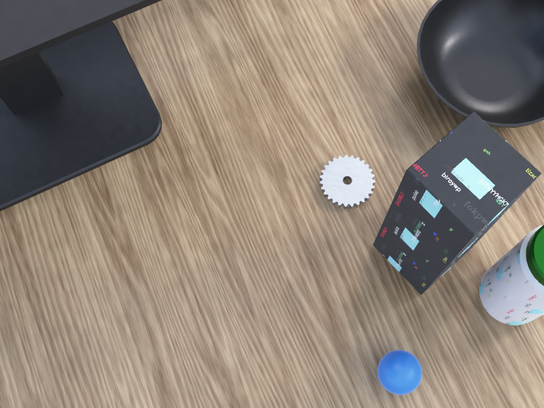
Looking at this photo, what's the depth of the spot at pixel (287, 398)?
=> I'd estimate 0.655 m.
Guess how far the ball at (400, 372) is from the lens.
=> Maybe 0.623 m.
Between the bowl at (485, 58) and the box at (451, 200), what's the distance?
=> approx 0.321 m
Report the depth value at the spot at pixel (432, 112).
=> I'd say 0.751 m.
